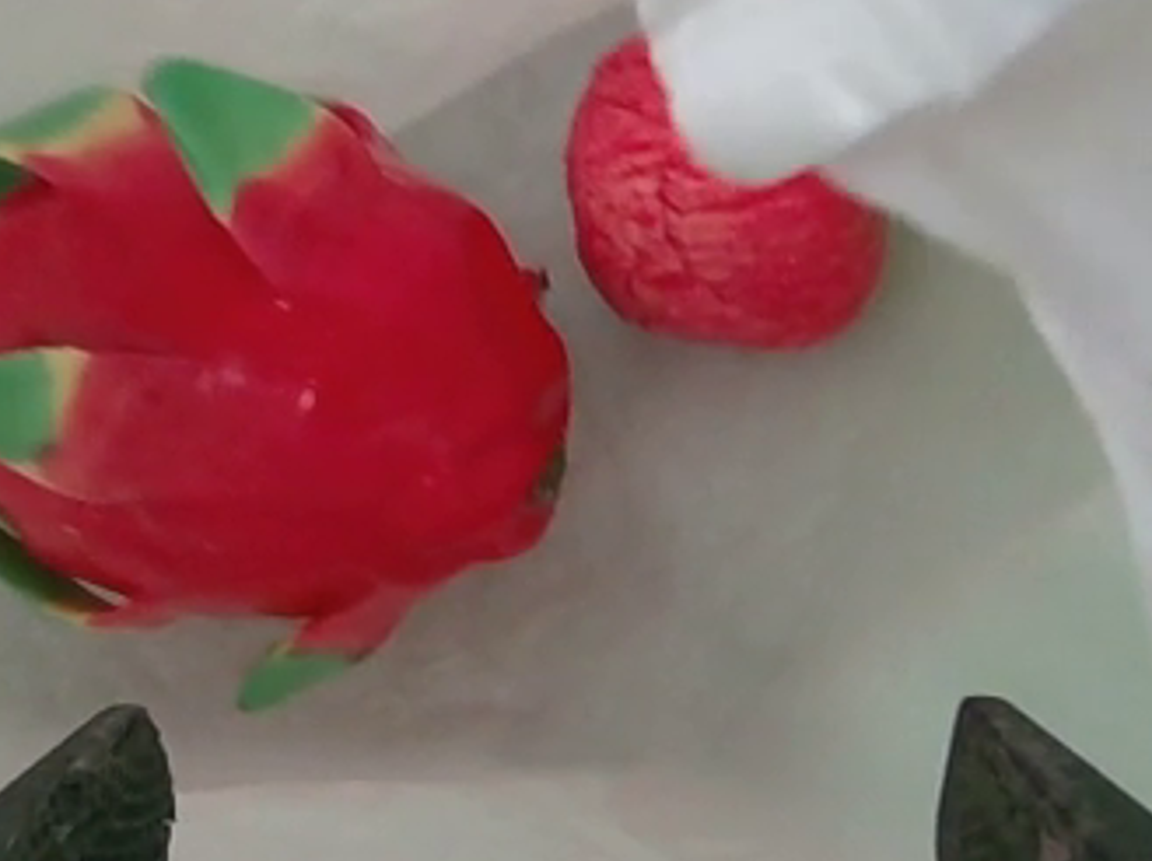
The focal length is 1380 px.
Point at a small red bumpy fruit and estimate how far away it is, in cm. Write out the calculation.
Location: (705, 236)
Edge pixels: (572, 135), (841, 331)
Apparent size = √((841 − 572)² + (331 − 135)²) = 333 px
True size ≈ 6.4 cm
Distance from the camera = focal length × true size ÷ apparent size = 1380 × 6.4 ÷ 333 = 26.5 cm
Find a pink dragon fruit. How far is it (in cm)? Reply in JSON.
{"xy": [215, 362], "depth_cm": 21.2}
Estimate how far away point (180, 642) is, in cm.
28.4
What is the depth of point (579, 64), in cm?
33.3
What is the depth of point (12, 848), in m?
0.071
